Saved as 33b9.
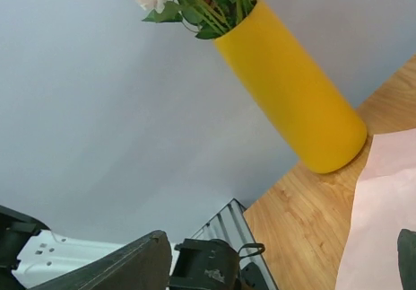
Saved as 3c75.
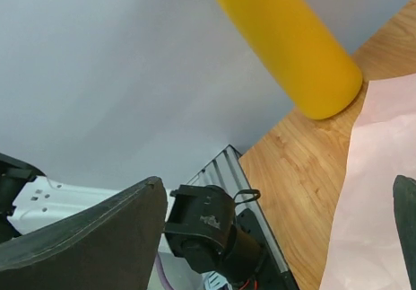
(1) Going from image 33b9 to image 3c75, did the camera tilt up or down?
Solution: Down.
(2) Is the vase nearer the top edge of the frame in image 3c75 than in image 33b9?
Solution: Yes.
